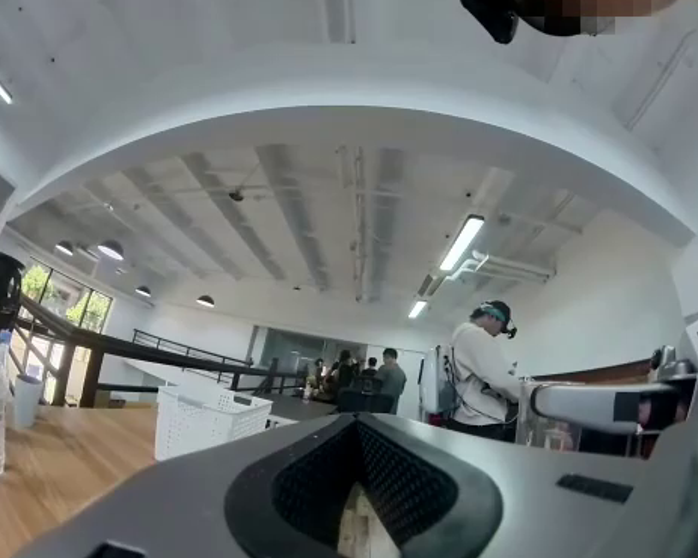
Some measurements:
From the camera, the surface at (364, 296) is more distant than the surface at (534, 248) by 3.2m.
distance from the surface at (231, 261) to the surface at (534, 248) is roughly 7.0m
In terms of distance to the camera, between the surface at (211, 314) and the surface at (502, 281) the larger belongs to the surface at (211, 314).
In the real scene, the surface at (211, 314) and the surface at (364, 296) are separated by 4.5m, point to point.
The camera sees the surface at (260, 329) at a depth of 6.3m.
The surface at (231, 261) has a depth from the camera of 6.2m.
